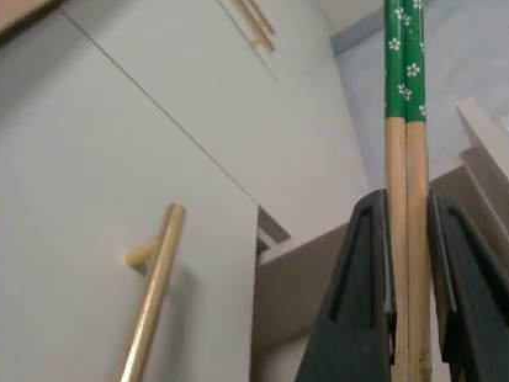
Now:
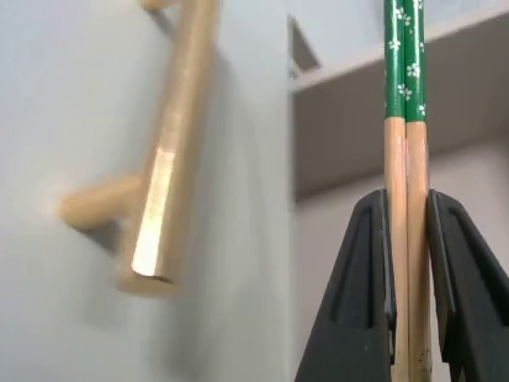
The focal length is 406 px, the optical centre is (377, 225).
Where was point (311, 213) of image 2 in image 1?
[284, 360]
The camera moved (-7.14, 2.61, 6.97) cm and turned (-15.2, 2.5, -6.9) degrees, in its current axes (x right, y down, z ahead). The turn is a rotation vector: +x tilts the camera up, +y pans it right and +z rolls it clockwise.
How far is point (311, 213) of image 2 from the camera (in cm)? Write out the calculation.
Same point in image 1: (284, 360)
Lens distortion: small
Corrected for the turn = (284, 360) rotated by (15.2, -2.5, 6.9) degrees = (261, 236)
Parallax in x = 261 - 311 = -50 px
Pixels from centre = 261 - 377 = -116 px
Depth = (focal length * move right - pixels from centre * move ahead) / parallax = (406 * (-7.14) - (-116) * 6.97) / (-50) = (-2898.84 - (-808.52)) / (-50) = -2090.32 / (-50) = 41.8 cm
